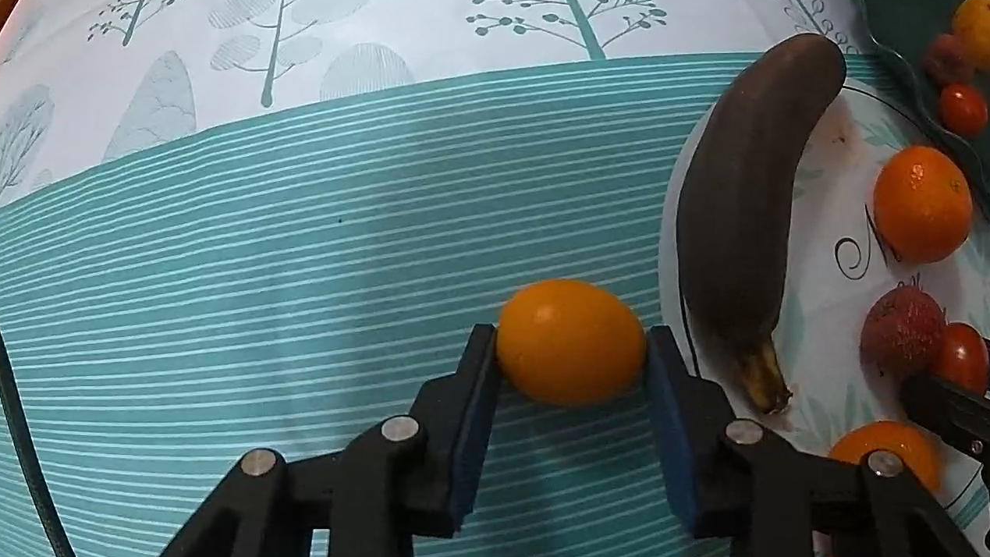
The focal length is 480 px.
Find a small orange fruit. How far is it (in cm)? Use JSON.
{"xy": [569, 340], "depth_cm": 10.3}
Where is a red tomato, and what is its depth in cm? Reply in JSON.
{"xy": [963, 108], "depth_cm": 17.6}
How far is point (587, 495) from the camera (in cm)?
11.5
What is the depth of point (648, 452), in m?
0.12
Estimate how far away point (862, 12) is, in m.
0.18
